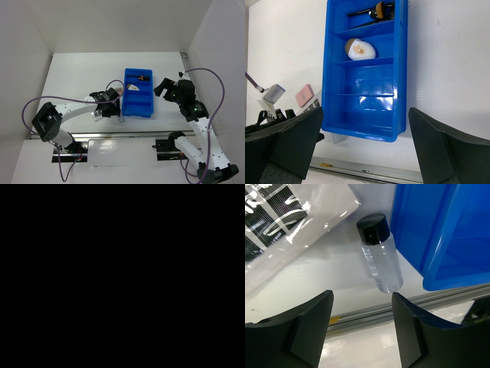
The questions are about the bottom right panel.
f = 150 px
In the gripper's forward direction, the gap from the tips to the white strip palette seen at (x=283, y=225) measures 0.043 m.
For alignment with the grey metal rail seen at (x=383, y=313), the direction of travel is right.
Taken left-right from the claw, the white strip palette seen at (x=283, y=225) is located 0.073 m left.
